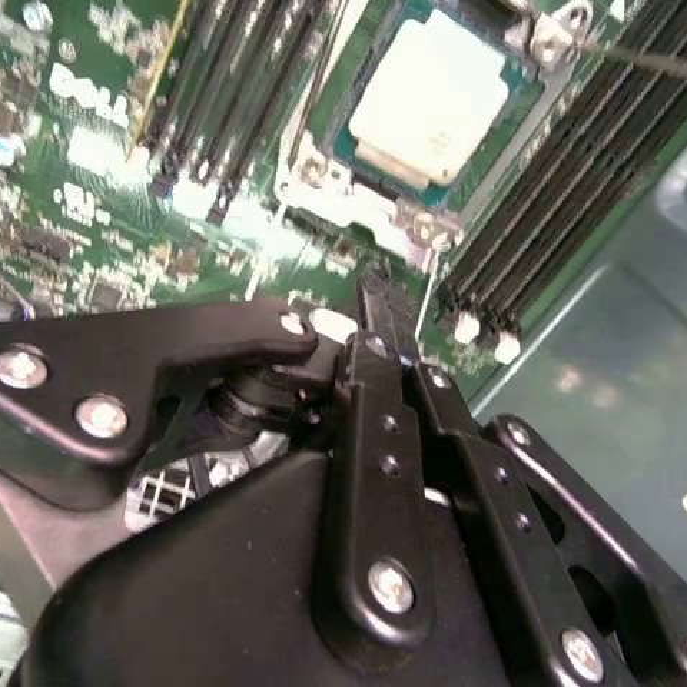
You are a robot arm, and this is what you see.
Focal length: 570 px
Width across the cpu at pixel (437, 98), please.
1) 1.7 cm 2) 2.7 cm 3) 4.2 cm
3
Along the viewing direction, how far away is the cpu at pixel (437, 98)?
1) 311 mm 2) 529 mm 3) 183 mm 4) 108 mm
3
